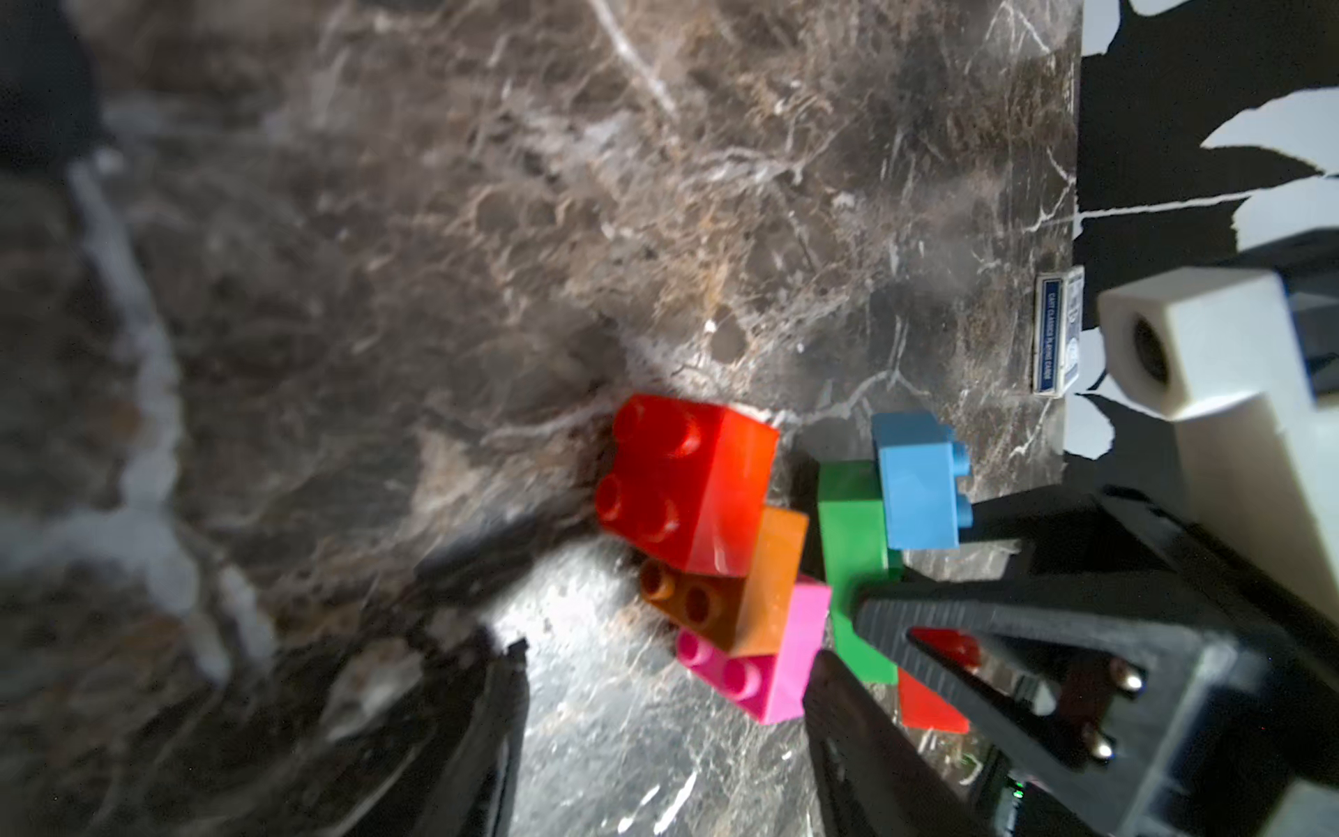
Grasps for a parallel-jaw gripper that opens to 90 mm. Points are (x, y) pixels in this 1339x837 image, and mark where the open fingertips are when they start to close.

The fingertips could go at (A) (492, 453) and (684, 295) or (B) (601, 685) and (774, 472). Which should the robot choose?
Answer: B

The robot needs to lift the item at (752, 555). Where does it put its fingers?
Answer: [[570, 650], [777, 466]]

